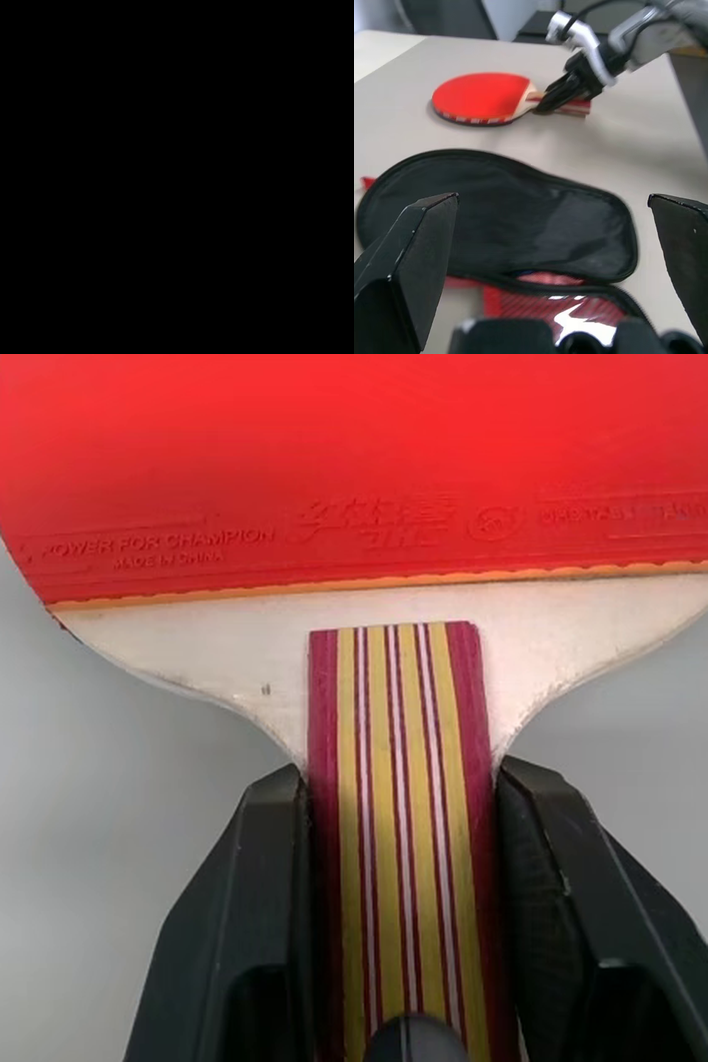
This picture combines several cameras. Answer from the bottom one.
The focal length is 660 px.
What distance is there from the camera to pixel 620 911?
0.206ft

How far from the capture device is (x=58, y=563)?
0.104m

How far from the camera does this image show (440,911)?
7.6cm

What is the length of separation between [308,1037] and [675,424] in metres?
0.101

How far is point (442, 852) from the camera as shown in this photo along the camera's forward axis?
0.259ft

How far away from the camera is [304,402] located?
10.6 cm

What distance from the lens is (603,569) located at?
3.98 inches

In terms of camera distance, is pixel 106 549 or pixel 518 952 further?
pixel 106 549

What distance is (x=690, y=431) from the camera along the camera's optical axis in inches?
4.06

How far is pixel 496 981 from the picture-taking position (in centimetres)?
7.4

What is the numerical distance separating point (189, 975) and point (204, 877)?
0.011 m

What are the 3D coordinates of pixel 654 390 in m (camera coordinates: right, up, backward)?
(0.047, 0.050, -0.105)

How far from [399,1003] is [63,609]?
0.078 m

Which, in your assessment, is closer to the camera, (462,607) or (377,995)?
(377,995)

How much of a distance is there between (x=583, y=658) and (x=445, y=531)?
0.028 m

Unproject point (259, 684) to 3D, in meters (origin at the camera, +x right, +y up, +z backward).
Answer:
(-0.014, 0.004, -0.098)

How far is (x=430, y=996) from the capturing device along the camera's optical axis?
0.238 feet

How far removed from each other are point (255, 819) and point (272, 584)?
4.3cm

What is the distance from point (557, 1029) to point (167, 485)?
0.093m

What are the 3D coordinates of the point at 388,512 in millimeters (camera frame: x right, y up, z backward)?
(5, 30, -103)

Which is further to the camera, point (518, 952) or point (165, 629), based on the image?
point (165, 629)
